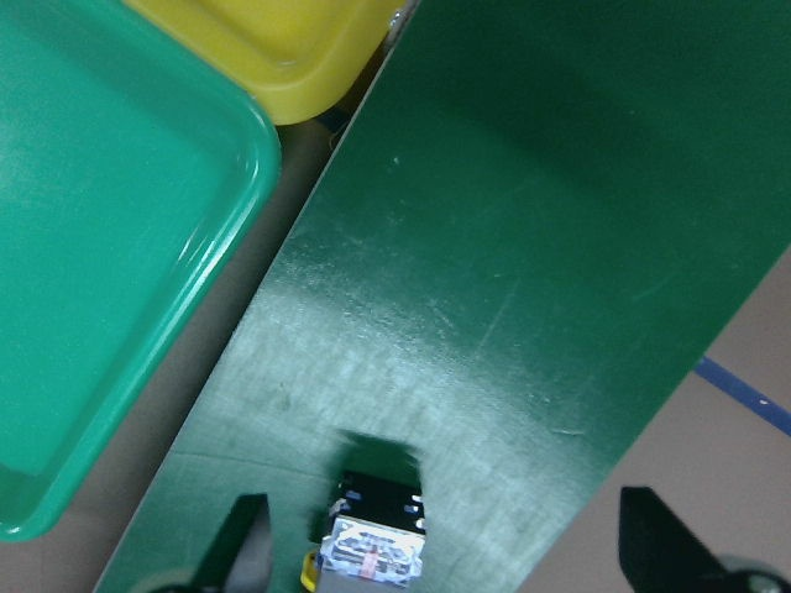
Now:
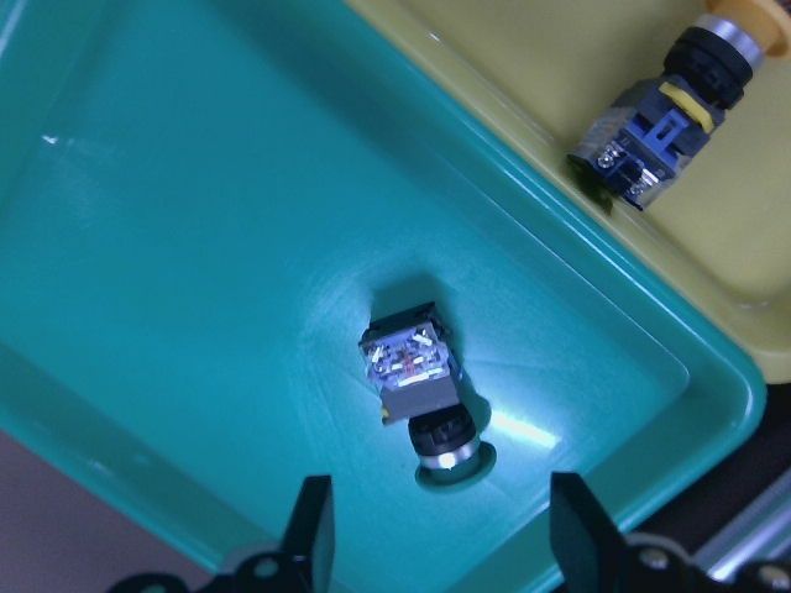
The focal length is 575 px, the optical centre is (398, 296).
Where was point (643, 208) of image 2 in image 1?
out of view
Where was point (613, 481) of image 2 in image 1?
[179, 270]
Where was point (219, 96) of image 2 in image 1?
out of view
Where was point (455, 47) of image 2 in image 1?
out of view
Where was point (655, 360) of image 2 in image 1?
[198, 129]
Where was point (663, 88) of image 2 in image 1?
out of view
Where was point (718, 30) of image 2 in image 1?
out of view
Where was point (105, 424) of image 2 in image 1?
out of view
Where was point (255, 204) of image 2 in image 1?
out of view
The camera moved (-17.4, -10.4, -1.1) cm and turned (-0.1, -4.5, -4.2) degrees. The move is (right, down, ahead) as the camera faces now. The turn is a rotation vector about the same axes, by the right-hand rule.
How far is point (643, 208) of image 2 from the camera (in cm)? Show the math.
Match in image 1: out of view, so can't triangulate
Estimated depth ≈ 21.3 cm
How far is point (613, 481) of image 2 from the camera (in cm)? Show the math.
Match in image 1: (179, 270)
Lens distortion: small
Without the rotation = (179, 270) rotated by (0.1, 4.5, 4.2) degrees = (232, 256)
Parallax in x = 232 − 613 = -381 px
Pixels from centre = 232 − 398 = -166 px
Depth = (focal length × move right − pixels from centre × move ahead) / parallax = (575 × (-17.4) − (-166) × (-1.1)) / (-381) = (-10005 − 182.6) / (-381) = -10187.6 / (-381) = 26.7 cm
